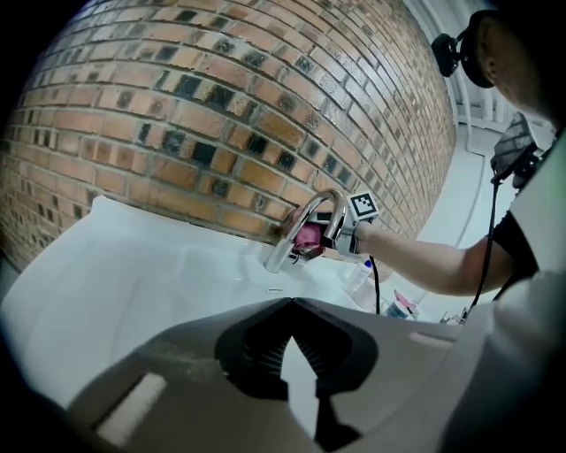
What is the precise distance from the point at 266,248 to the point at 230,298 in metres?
0.180

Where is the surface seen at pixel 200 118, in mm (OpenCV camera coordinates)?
(-174, -226, 197)

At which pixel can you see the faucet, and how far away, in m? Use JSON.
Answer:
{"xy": [302, 220], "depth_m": 0.311}

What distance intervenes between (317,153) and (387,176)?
0.356m

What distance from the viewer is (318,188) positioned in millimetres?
374

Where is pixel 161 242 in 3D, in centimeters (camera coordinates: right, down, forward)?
(-28.0, 3.1, 23.5)

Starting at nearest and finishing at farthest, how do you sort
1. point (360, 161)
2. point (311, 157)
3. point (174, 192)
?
1. point (174, 192)
2. point (311, 157)
3. point (360, 161)

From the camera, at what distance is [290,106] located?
0.243 metres

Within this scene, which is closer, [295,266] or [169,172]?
[169,172]

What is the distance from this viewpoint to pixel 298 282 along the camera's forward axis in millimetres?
386

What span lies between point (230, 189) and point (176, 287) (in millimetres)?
236

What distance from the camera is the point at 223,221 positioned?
0.322m

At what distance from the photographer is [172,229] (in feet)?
0.860

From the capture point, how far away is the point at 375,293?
39.1 cm

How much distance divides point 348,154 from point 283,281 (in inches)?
16.52

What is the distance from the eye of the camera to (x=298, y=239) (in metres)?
0.344

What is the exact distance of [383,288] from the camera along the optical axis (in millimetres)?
781
